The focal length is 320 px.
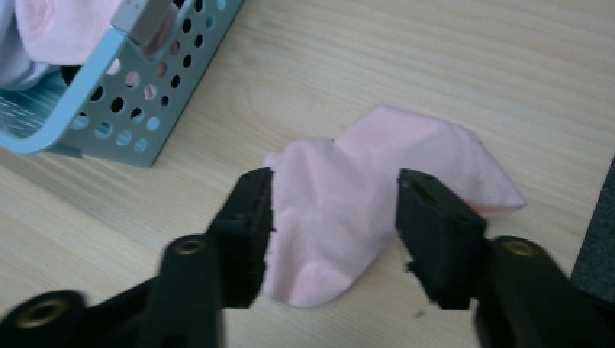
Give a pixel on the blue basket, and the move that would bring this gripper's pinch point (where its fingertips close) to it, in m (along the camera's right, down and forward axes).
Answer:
(102,121), offset (-0.111, -0.033, 0.044)

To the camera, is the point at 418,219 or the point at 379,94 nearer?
the point at 418,219

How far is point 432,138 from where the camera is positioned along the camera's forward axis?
0.580 ft

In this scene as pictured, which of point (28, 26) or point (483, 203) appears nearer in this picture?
point (483, 203)

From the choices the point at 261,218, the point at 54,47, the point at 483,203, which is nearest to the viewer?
the point at 261,218

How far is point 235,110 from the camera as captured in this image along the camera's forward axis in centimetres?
21.1

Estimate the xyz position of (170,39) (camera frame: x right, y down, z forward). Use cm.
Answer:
(-7.5, -7.4, 17.3)

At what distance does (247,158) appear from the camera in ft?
0.667

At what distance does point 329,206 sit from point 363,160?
34 mm

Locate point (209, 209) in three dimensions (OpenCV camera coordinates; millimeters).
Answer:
(-62, 23, 201)

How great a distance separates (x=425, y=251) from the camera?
0.082 m

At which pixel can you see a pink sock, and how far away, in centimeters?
[363,210], 18.3 centimeters

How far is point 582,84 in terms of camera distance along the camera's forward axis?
0.596 feet

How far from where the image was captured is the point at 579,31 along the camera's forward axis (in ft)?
0.614

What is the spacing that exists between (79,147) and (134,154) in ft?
0.124

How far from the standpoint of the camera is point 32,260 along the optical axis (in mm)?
214

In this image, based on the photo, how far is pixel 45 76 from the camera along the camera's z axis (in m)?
0.235

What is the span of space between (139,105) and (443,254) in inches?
6.73

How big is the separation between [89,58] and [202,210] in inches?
4.06
